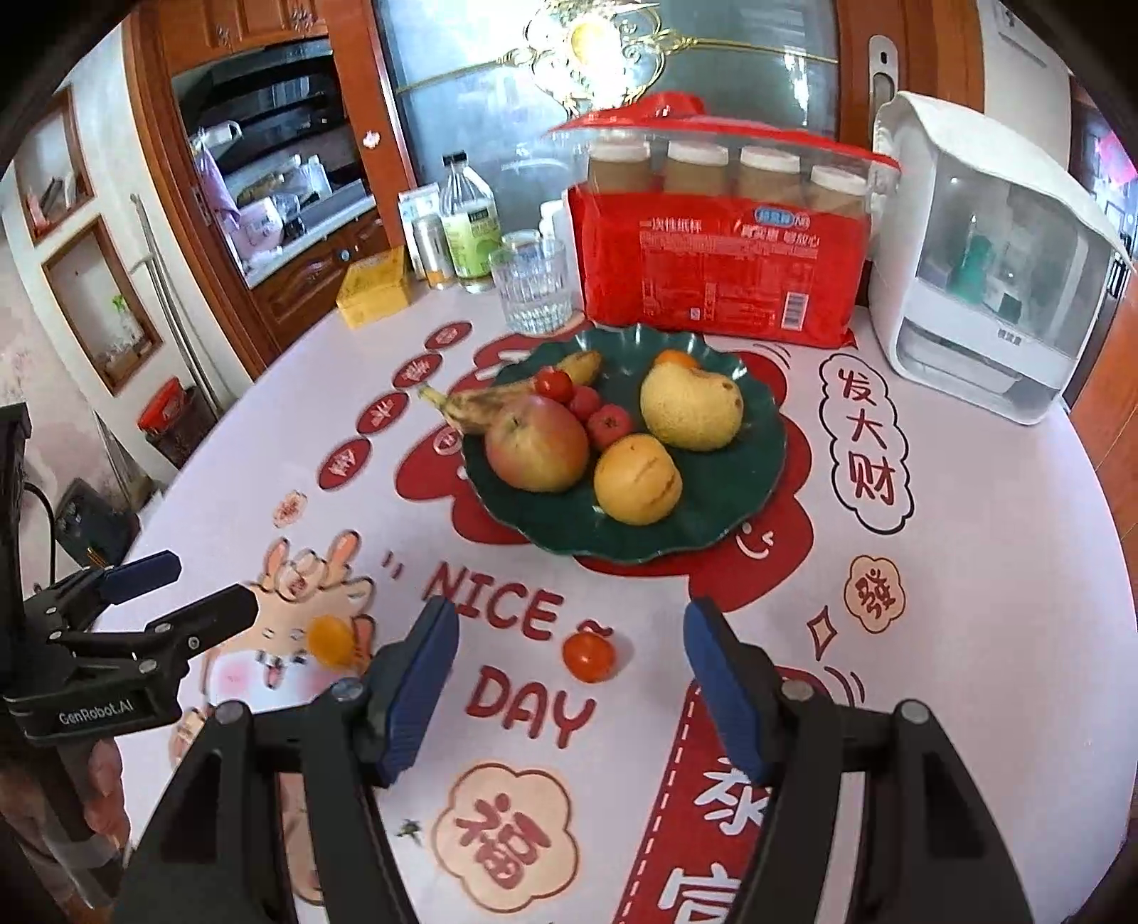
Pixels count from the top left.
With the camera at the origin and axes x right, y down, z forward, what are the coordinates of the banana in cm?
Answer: [-6.3, -6.0, 30.5]
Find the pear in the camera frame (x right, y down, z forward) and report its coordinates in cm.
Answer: [7.7, -5.3, 26.8]
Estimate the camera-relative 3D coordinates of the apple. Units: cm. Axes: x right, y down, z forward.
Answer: [-2.0, -2.7, 26.0]
